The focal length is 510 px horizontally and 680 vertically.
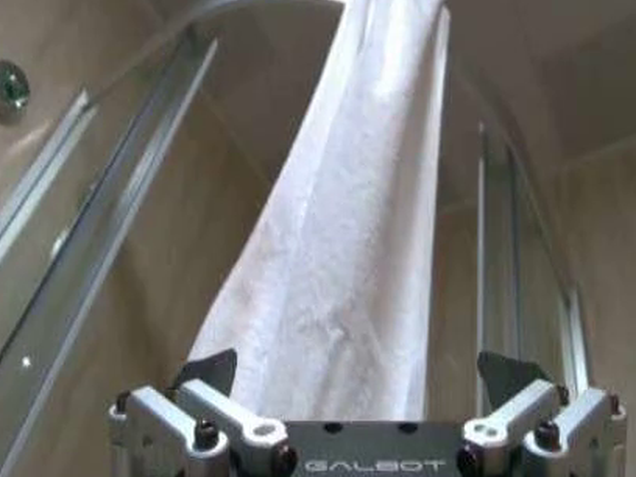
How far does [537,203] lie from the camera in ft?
3.188

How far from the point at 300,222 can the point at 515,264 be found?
1.389ft

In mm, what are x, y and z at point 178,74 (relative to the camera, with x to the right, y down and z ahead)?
(-237, -211, 869)

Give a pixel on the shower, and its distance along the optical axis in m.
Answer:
(345, 220), 0.486 m

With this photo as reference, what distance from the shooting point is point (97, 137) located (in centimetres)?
114.0

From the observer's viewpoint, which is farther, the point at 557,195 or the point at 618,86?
the point at 557,195

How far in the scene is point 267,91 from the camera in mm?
1415

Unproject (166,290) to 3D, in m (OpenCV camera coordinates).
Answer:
(-0.363, 0.094, 1.246)

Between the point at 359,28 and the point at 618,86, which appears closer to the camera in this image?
the point at 359,28

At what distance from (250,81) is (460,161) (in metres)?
0.610

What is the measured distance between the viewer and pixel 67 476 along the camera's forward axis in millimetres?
993

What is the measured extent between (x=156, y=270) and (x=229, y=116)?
17.27 inches

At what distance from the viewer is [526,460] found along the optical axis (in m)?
0.121

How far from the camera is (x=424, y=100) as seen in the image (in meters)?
0.643

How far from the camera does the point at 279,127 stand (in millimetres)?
1472

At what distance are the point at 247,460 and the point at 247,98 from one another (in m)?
1.381

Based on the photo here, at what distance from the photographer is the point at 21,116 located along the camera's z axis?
41.19 inches

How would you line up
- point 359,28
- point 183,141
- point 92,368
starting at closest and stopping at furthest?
point 359,28 → point 92,368 → point 183,141
